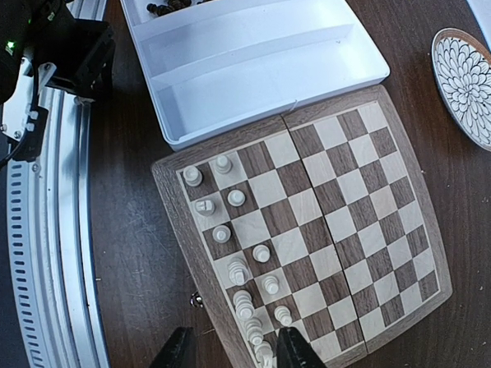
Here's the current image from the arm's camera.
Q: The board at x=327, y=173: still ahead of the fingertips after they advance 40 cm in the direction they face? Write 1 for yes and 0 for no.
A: 0
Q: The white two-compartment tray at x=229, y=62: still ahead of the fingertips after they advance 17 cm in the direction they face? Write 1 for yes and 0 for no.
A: 1
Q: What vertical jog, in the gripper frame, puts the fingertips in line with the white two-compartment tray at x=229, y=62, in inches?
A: 4.1 in up
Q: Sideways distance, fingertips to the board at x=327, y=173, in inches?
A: 3.7 in to the right
